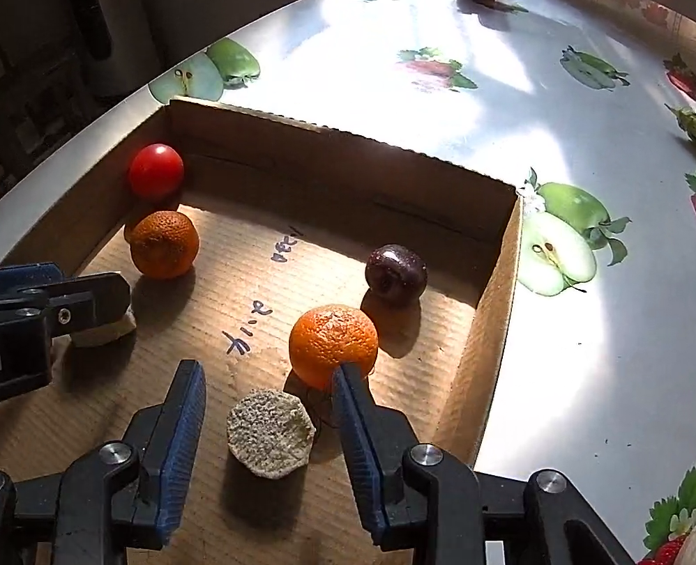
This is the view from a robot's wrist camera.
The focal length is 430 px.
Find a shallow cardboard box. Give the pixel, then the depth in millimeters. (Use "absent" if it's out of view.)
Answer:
(496, 310), 158mm
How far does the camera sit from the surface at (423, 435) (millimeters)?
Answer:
~158mm
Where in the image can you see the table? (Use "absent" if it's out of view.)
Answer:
(621, 212)
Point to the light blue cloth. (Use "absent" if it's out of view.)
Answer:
absent
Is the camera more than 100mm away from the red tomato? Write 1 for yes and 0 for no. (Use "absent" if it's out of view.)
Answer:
1
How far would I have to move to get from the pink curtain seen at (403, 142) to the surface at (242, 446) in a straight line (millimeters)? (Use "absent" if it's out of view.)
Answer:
absent
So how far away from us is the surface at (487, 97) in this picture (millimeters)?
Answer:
~293mm
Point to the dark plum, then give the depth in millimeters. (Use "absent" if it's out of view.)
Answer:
(396, 273), 175mm
